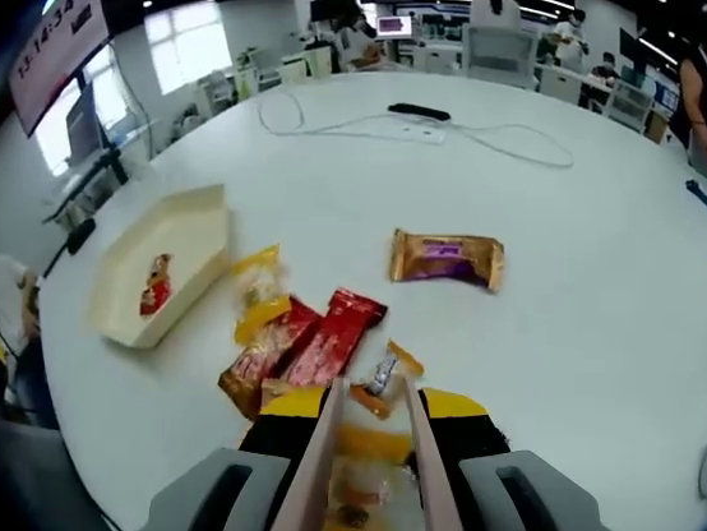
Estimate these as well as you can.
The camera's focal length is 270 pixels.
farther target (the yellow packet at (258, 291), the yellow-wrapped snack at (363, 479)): the yellow packet
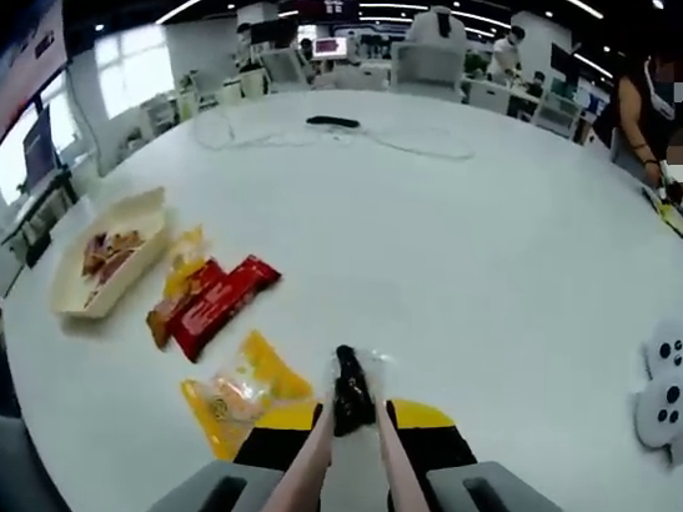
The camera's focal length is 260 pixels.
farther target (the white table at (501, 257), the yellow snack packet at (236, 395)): the white table
